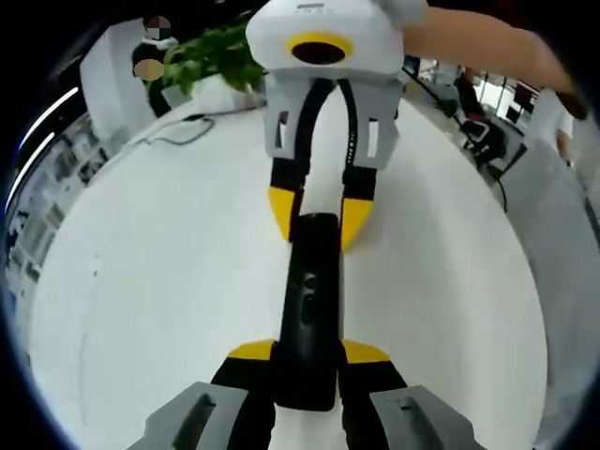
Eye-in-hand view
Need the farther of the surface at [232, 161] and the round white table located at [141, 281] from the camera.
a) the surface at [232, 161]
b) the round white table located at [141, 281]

a

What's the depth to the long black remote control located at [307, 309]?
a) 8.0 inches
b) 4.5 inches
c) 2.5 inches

b

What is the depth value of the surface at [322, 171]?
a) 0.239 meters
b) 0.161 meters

a

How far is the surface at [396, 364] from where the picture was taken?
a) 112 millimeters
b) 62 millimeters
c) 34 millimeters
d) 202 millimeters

a

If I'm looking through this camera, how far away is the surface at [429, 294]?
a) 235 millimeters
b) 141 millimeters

b

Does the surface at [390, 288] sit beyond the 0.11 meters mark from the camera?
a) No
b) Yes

b

